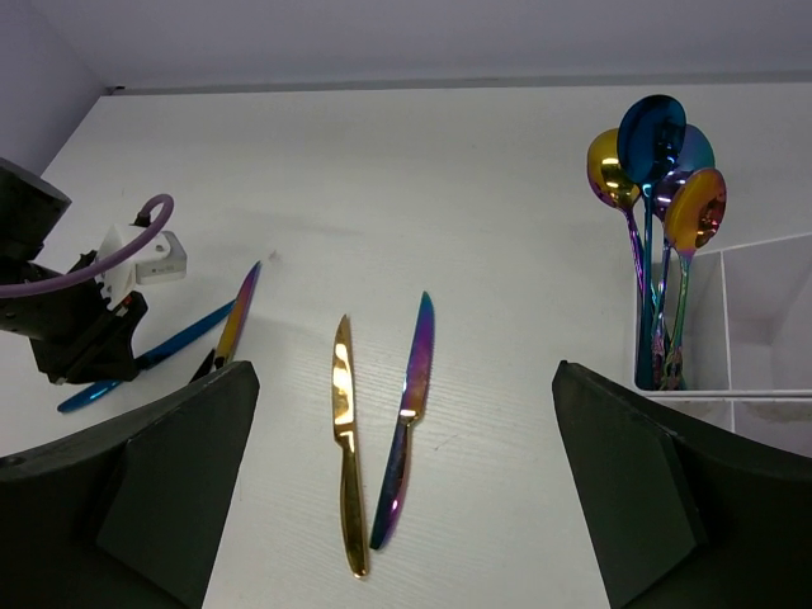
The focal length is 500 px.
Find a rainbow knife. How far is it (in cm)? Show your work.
Pixel: (415, 386)
Endpoints: (381, 547), (433, 307)
Span in the image = √((433 - 381)² + (547 - 307)²) = 246 px
Physical span ≈ 19.8 cm
Distance = focal length · physical span / span in the image = 500 · 19.8 / 246 = 40.2 cm
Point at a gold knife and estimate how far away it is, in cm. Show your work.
Pixel: (345, 430)
Endpoints: (338, 328), (357, 576)
Span in the image = √((357 - 338)² + (576 - 328)²) = 249 px
Physical span ≈ 20.2 cm
Distance = focal length · physical span / span in the image = 500 · 20.2 / 249 = 40.6 cm
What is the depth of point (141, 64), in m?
0.771
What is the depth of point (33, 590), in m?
0.065
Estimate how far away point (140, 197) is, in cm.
65.2
